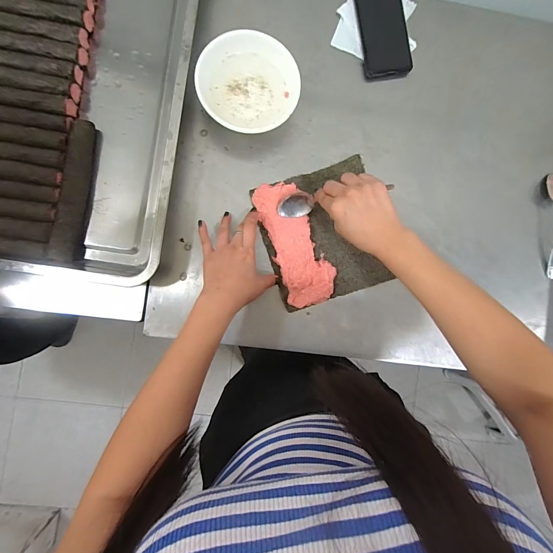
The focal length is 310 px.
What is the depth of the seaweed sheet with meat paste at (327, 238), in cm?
47.3
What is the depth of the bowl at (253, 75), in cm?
45.9
